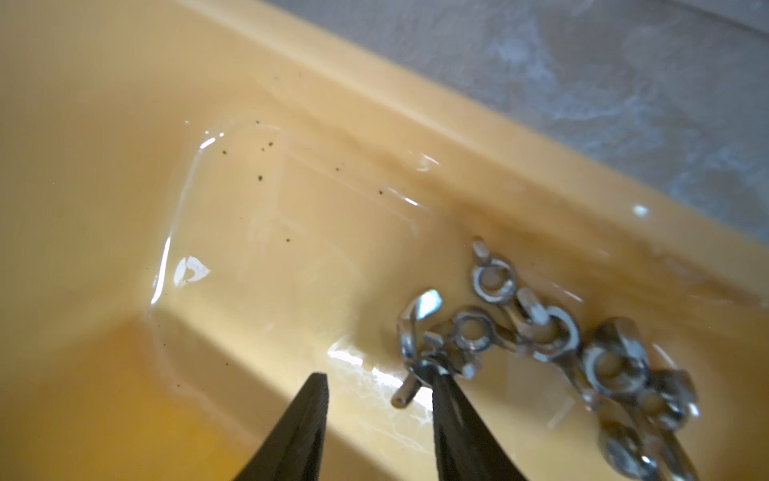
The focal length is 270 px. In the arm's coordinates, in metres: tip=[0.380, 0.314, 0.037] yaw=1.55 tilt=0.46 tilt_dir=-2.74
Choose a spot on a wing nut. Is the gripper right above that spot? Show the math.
Wing nut: at (407, 340)
Where the gripper would land: (390, 364)
Offset right in the image ≈ 0.008 m
Offset up in the image ≈ 0.012 m
Image right, in the arm's axes = (cos(yaw), sin(yaw)) = (cos(1.55), sin(1.55)) = (0.021, 1.000)
Image up, in the arm's axes = (-sin(yaw), cos(yaw)) = (-1.000, 0.021)
Move = offset right × image right + offset up × image up = 0.008 × (0.021, 1.000) + 0.012 × (-1.000, 0.021) = (-0.012, 0.008) m
Target = tip + move = (0.380, 0.314) + (-0.012, 0.008) = (0.368, 0.322) m
Distance to move = √((-0.012)² + 0.008²) = 0.014 m
Lined up (within 0.02 m)? 0.014 < 0.02, so yes
